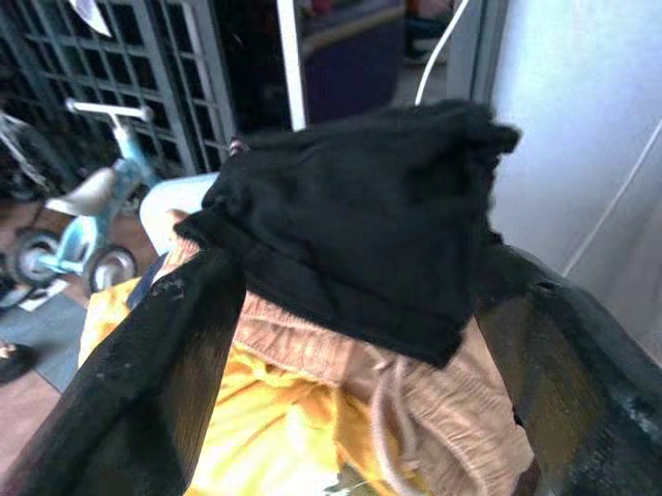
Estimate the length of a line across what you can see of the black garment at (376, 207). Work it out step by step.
Actual size ≈ 15.7 cm
Endpoints: (231, 158), (481, 243)
Size in the image = √((481 - 231)² + (243 - 158)²) = 264 px
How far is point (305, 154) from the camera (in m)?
0.234
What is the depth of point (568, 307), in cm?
6.9
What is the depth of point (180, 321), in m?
0.067
